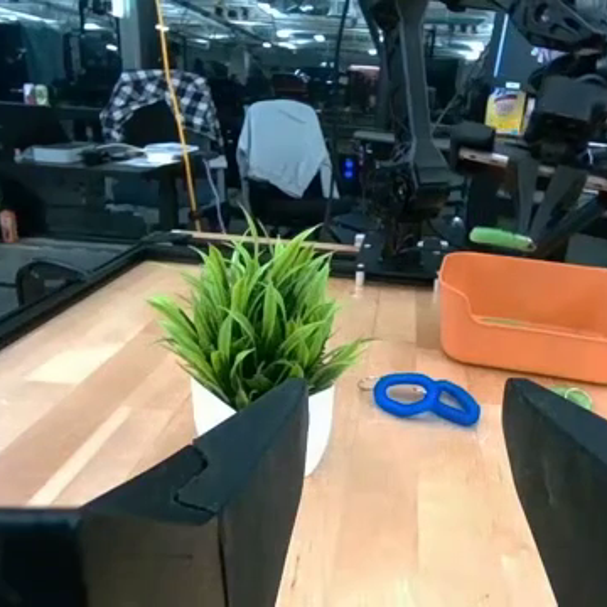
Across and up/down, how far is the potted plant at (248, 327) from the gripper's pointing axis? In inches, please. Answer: Left: 2.8 in and down: 2.1 in.
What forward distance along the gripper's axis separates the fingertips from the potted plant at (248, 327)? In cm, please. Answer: 17.5 cm.
